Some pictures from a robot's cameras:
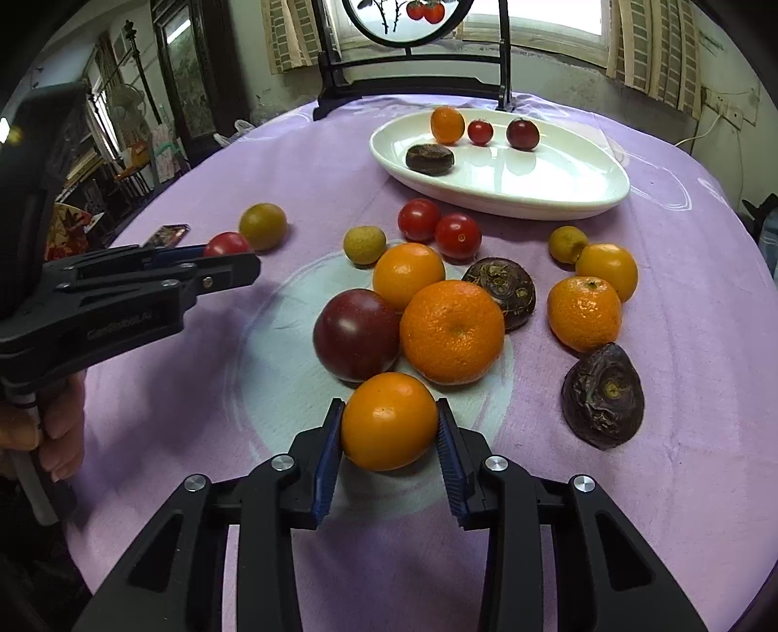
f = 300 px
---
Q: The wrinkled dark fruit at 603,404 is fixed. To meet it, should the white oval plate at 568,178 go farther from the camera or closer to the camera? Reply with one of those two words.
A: closer
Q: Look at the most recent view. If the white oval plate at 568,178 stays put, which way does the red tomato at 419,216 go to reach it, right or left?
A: right
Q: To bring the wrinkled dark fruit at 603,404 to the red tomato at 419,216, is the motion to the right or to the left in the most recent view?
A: left
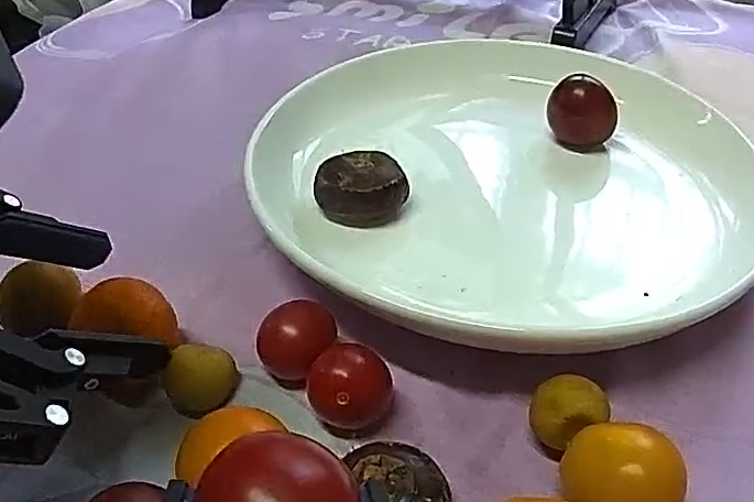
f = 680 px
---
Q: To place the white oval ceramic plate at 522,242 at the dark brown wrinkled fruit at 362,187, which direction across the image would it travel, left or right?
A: left
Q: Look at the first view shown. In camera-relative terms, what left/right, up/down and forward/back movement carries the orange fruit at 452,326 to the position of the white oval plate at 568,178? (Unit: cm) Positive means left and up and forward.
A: (-15.1, +14.8, +11.4)
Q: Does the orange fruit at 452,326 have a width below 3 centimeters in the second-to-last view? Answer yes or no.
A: No.
